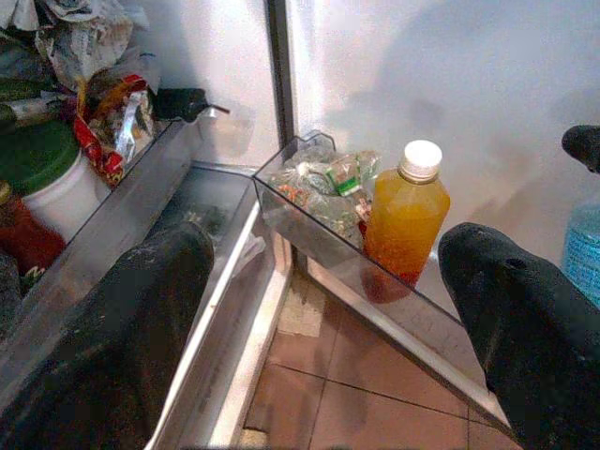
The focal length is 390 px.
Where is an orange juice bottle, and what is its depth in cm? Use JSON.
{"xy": [411, 201], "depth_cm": 28.9}
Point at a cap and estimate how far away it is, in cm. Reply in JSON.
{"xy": [422, 157], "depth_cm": 27.2}
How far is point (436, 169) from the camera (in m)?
0.276
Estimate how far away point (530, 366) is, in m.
0.067
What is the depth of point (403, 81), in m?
0.373
